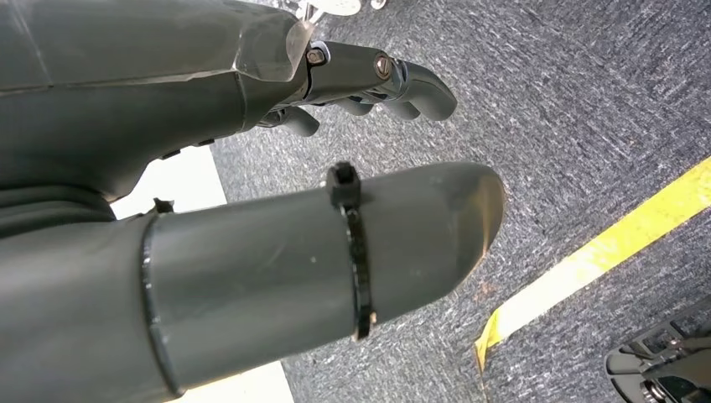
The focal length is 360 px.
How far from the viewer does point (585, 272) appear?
0.505 meters

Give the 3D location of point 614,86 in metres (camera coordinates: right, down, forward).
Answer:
(0.350, -0.160, 0.485)

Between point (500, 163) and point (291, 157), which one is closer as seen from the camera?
point (500, 163)

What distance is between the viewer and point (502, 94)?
602mm

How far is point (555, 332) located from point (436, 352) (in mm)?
230

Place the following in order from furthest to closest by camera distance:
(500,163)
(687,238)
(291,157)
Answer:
1. (291,157)
2. (500,163)
3. (687,238)

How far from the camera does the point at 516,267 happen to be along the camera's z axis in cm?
57.9

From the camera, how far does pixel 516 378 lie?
0.575m

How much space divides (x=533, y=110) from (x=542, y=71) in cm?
5.9

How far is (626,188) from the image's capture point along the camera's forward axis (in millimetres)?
472

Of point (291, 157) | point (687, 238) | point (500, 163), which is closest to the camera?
point (687, 238)

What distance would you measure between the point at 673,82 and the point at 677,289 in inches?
9.96

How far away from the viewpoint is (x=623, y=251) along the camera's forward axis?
0.473m

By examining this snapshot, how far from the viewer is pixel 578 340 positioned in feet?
1.670

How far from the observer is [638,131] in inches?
18.32

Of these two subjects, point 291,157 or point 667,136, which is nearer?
point 667,136

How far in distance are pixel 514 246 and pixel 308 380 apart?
0.691 m

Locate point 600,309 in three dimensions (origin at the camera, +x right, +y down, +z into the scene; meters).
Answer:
(0.334, 0.143, 0.491)

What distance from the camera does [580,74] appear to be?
1.698ft

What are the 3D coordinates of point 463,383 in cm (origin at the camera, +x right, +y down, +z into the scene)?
(18.9, 31.9, 64.3)

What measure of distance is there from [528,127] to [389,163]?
0.299 metres

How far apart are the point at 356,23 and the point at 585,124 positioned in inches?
23.27
